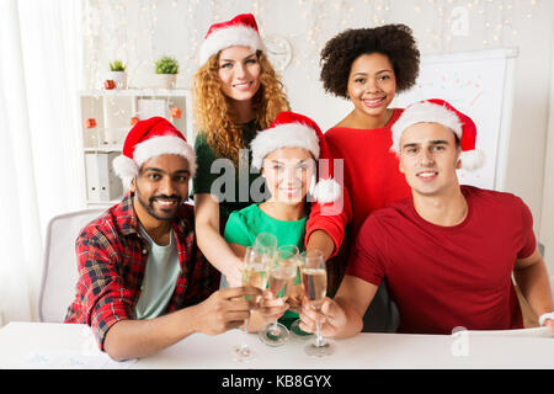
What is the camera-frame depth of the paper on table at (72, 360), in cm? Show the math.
Opposite edges: (24, 361), (137, 361)
Actual size parallel to the image plane ≈ 29.0 cm
Size in pixels = 137 - 24 = 113 px
Focal length ≈ 450 px
Distance = focal length * actual size / size in pixels = 450 * 29.0 / 113 = 115.5 cm
